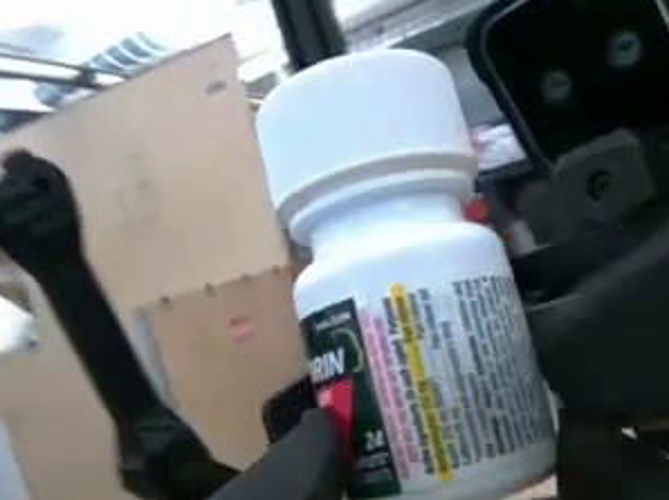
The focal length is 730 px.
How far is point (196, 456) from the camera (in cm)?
64.5
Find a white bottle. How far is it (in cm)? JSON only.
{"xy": [427, 380], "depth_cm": 10.2}
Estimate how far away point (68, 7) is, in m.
3.275
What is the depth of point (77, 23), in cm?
333.6
